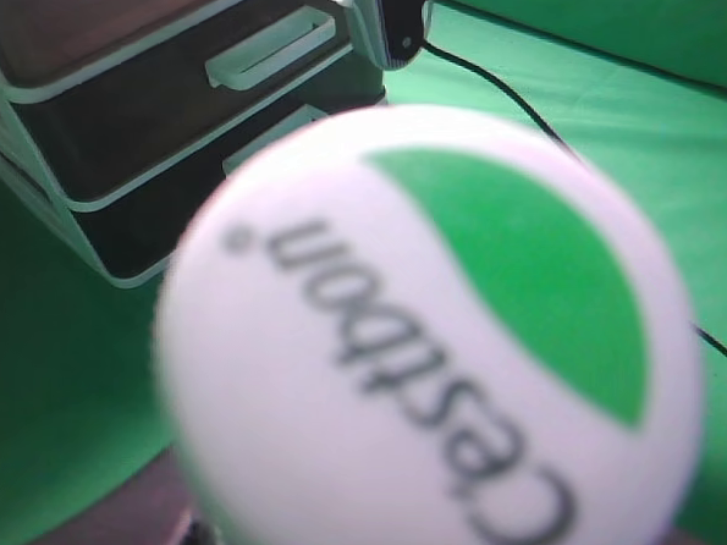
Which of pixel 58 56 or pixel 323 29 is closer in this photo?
pixel 58 56

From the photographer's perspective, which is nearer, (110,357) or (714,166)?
(110,357)

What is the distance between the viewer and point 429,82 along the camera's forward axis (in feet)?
2.202

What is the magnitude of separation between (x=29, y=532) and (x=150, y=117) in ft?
1.241

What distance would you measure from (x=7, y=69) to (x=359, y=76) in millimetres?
317

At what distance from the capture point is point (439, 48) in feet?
2.333

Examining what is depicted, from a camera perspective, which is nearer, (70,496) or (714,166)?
(70,496)

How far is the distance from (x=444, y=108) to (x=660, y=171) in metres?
0.221

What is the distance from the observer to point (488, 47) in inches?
28.04

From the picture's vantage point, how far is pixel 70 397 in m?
0.438

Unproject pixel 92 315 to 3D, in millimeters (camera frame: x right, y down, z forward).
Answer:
(-217, 35, 481)

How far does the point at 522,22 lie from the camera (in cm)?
71.6

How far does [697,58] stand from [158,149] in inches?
21.26

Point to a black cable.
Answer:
(517, 100)

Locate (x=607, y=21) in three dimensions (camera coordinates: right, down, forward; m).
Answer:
(0.261, -0.269, 0.647)

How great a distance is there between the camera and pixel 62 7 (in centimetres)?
33.0

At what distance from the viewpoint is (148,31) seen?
37.2 cm

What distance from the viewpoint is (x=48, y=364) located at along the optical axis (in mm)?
454
